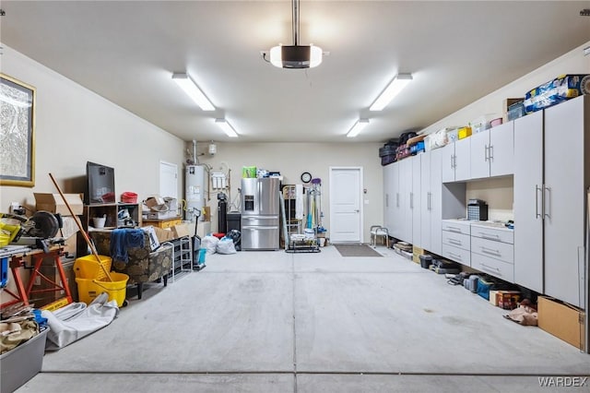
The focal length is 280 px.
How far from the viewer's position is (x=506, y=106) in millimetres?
3334

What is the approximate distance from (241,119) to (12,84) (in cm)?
317

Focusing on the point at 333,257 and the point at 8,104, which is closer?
the point at 8,104

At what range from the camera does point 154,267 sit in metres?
3.63

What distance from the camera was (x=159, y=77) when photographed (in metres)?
3.47

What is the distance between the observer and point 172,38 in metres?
2.60

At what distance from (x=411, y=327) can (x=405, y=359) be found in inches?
23.7

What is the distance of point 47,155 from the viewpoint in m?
3.19

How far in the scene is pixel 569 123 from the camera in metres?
2.50

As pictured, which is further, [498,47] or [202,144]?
[202,144]

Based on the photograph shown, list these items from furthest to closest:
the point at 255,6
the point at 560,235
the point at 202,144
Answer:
the point at 202,144 → the point at 560,235 → the point at 255,6

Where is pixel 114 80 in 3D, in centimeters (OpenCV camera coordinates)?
(-225, -144, 355)

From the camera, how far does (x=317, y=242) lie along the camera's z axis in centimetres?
698

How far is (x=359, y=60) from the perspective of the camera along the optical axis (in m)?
3.05

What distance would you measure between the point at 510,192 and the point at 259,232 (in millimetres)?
4893

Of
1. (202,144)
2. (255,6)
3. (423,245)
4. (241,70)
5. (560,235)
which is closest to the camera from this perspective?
(255,6)

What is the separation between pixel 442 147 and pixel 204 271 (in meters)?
4.53

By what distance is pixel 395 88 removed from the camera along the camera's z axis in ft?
12.2

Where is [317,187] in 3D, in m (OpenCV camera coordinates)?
(0.59, -0.23, 7.50)

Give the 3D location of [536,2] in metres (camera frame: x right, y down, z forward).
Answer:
(1.80, -1.45, 2.12)

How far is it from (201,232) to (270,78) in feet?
14.4

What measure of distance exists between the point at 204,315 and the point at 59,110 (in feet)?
9.64

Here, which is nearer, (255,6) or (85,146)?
(255,6)
